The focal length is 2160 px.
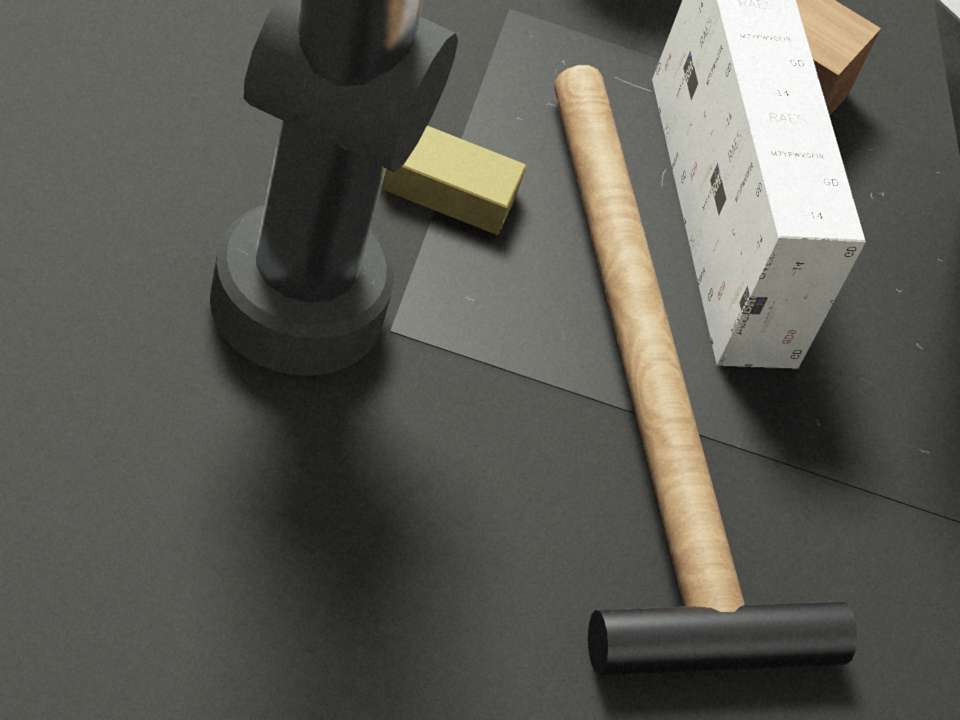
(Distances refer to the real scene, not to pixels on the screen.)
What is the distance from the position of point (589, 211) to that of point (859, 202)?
0.155 m

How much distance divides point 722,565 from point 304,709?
0.616ft

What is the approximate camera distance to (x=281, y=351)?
942 mm

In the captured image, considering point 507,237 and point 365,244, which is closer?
point 365,244

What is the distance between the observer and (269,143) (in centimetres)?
104.1

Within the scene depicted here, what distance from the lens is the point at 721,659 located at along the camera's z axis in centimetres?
89.3

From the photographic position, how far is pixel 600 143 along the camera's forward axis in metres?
1.051

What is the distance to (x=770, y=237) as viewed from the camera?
951 millimetres

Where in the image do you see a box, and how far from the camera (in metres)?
(458, 180), 1.022 metres

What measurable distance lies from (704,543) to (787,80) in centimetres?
23.0

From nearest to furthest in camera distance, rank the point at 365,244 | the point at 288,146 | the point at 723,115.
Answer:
the point at 288,146
the point at 365,244
the point at 723,115

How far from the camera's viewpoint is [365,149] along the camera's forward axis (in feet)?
2.786

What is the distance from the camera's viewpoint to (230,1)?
1.095m

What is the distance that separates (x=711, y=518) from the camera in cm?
92.7

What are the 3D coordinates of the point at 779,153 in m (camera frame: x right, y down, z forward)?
(0.135, -0.093, 0.973)

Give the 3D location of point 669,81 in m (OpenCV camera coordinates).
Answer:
(0.096, -0.141, 1.096)

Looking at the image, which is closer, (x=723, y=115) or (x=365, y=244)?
(x=365, y=244)

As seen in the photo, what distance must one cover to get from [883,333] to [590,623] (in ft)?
0.802
